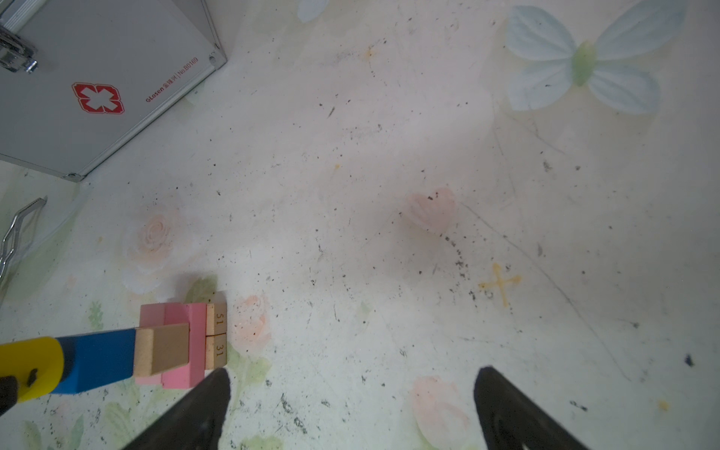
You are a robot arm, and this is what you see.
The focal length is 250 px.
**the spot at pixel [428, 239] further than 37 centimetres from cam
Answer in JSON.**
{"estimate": false}

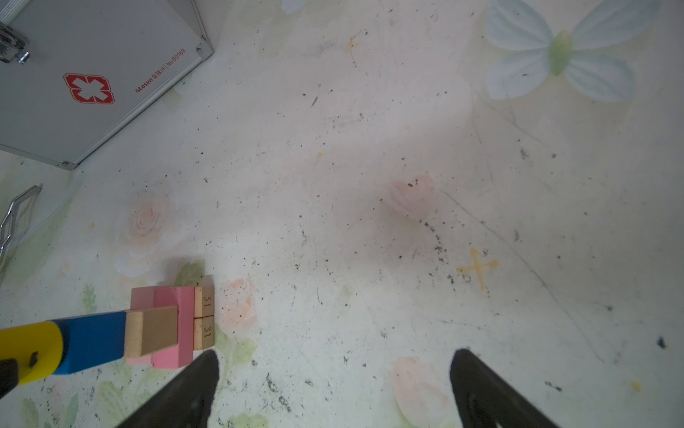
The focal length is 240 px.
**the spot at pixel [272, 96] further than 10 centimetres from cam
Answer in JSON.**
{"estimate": true}

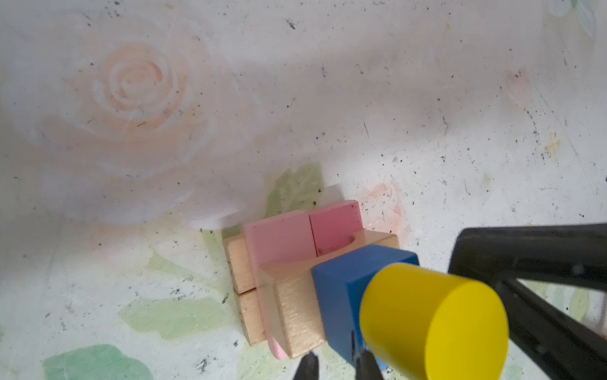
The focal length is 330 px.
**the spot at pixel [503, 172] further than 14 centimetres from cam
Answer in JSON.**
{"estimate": true}

